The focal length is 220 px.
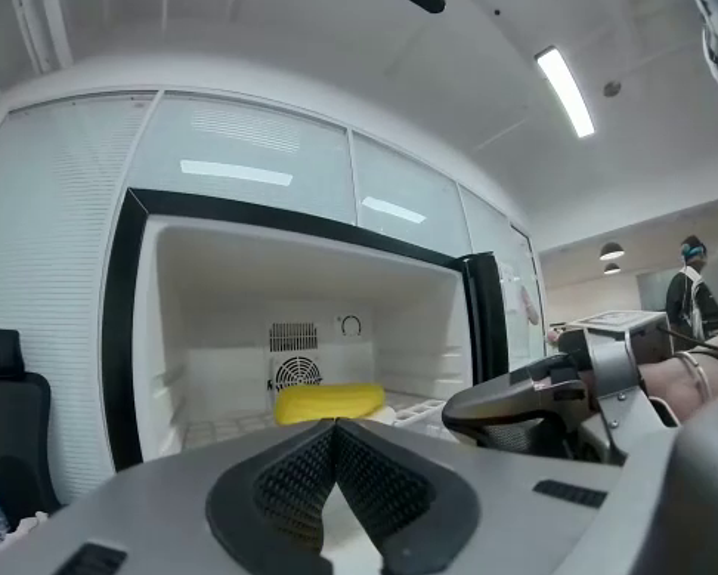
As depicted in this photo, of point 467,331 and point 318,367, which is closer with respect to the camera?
point 467,331

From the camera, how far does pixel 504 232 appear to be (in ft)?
7.492

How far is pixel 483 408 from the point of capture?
0.440 ft

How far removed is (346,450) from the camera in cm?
8.6

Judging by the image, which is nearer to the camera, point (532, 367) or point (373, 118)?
point (532, 367)

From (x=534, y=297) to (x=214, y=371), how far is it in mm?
3373

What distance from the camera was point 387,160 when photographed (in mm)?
1396

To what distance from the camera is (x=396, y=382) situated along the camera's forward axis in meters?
0.383

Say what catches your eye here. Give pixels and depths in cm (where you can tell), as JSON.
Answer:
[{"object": "corn", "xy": [328, 405], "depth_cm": 20.8}, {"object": "person", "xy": [689, 293]}]

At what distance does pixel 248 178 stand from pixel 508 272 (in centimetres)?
237.5

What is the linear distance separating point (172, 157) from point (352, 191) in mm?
858

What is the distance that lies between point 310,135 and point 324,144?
8.9cm

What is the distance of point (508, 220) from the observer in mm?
2495

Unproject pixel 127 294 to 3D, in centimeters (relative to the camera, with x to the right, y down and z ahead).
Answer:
(-13.8, 0.1, 9.4)

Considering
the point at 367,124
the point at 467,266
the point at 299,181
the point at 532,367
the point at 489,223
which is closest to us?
the point at 532,367

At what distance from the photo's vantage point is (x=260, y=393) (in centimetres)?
29.9

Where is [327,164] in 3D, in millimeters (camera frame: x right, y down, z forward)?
(-155, -648, 1101)

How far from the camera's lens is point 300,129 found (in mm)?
1079
